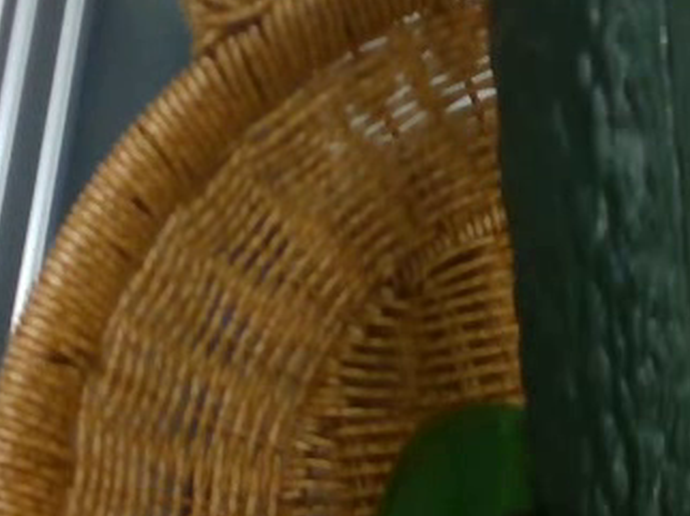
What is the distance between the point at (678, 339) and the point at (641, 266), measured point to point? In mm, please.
10 mm.

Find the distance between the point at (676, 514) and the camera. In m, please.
0.151 m.

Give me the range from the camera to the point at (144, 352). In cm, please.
32.5 cm.

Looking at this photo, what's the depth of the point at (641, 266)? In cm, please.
15.4 cm.

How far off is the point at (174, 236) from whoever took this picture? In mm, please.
324 mm.

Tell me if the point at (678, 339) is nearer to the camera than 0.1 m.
No.

